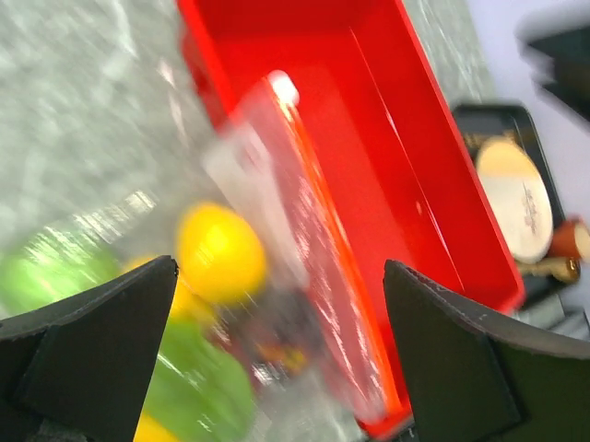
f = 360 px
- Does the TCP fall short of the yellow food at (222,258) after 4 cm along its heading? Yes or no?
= yes
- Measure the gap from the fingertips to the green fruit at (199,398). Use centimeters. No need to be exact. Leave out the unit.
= 13
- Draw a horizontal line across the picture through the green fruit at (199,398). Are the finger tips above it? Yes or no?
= yes
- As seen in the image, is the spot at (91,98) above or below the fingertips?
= above
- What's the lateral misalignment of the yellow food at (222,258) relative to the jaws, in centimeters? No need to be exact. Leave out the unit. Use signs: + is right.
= -5
